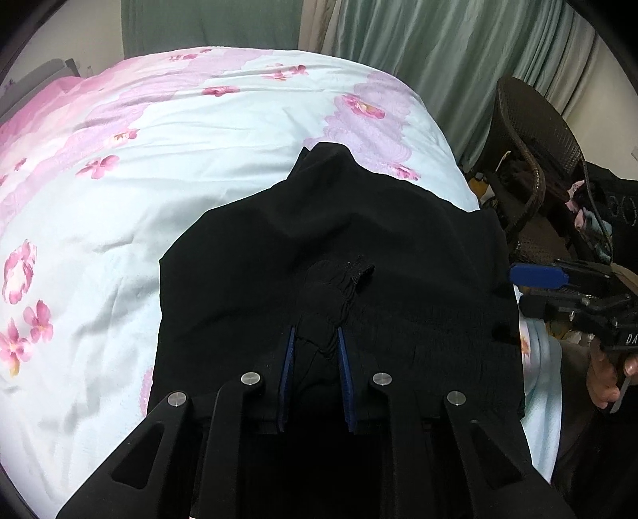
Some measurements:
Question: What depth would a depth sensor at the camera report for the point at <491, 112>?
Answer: 981 millimeters

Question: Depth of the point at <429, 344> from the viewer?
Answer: 156 millimeters

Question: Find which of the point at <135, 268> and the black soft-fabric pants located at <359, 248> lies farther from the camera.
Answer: the black soft-fabric pants located at <359, 248>

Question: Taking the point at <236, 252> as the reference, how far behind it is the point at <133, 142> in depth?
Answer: 61 millimeters

